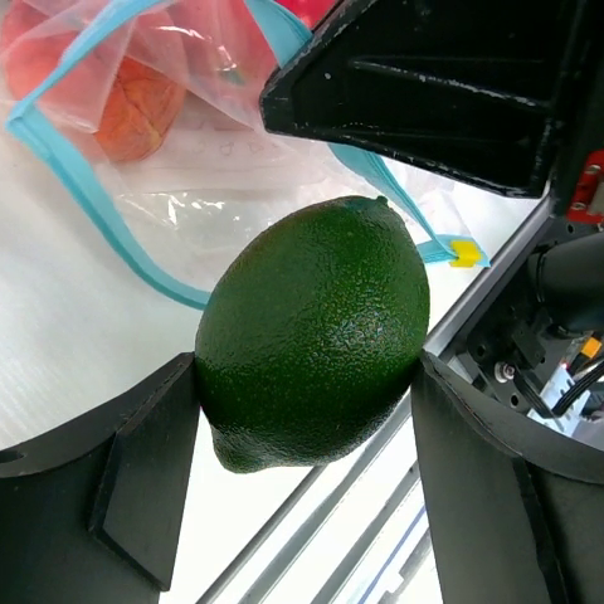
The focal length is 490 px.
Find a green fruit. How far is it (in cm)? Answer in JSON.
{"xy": [313, 327], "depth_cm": 12.1}
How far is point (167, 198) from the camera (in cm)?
22.5
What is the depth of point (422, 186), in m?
0.31
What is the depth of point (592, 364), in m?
0.37
